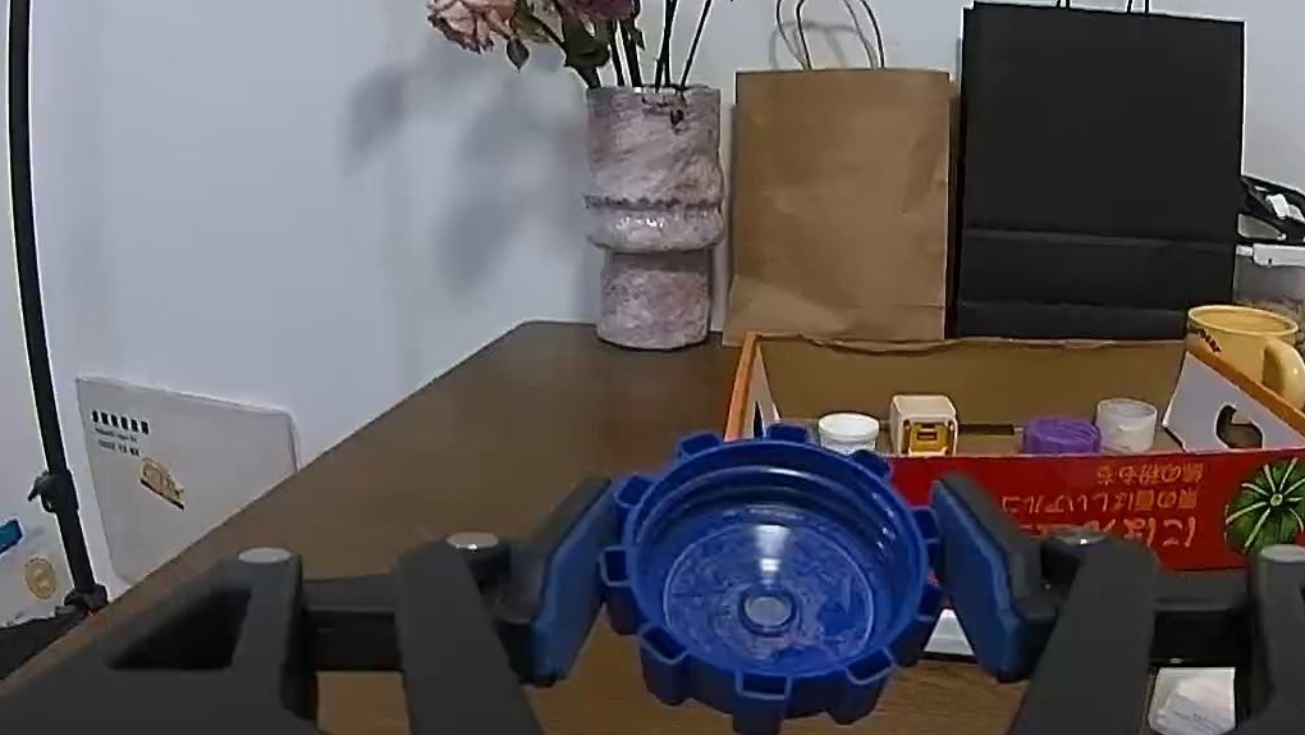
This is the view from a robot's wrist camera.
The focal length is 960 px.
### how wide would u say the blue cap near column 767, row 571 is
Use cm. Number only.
4.7

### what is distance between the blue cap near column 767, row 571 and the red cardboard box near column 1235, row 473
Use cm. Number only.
39.2

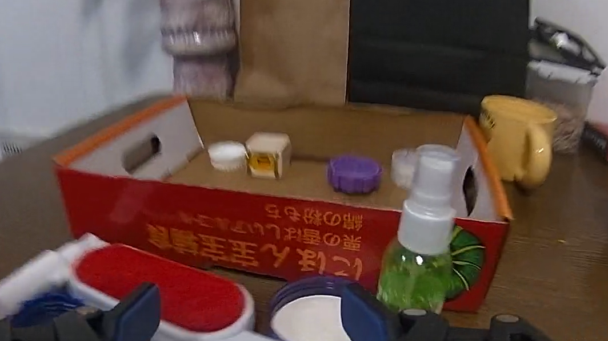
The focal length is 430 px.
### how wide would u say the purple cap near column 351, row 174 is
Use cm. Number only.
5.3

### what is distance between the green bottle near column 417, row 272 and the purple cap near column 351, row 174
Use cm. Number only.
23.5

